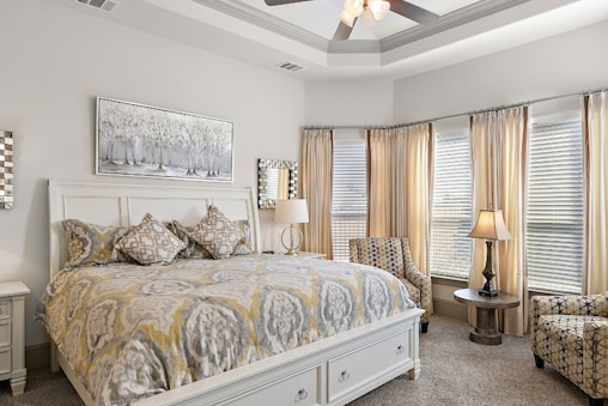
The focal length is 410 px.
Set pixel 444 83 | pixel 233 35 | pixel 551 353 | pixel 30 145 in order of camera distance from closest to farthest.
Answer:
pixel 551 353 → pixel 30 145 → pixel 233 35 → pixel 444 83

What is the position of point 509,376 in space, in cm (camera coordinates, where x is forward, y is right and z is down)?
(318, 164, 139)

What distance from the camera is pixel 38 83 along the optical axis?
3.65 m

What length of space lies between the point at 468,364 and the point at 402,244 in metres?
1.72

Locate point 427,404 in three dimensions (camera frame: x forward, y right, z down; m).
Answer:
(2.76, 0.85, 1.38)

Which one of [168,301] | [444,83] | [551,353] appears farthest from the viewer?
[444,83]

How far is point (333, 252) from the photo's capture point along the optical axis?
5.58 m

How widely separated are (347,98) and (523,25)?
2.33 metres

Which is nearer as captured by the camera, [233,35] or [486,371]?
[486,371]

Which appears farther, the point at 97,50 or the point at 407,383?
the point at 97,50

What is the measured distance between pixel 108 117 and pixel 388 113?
3.43 metres

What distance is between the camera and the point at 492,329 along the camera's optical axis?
13.1ft

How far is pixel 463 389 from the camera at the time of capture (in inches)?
117

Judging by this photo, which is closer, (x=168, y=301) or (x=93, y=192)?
(x=168, y=301)

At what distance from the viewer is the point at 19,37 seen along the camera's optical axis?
11.7ft

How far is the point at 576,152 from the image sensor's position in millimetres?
4011

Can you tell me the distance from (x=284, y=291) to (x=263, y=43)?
9.92ft

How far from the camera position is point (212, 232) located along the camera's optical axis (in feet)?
13.2

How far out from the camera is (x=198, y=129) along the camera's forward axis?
461 centimetres

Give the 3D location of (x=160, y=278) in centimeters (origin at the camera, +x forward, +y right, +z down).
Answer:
(276, -93, 50)

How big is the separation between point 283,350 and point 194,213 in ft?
8.04

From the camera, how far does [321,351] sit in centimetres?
245

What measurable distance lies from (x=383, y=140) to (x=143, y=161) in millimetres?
3001
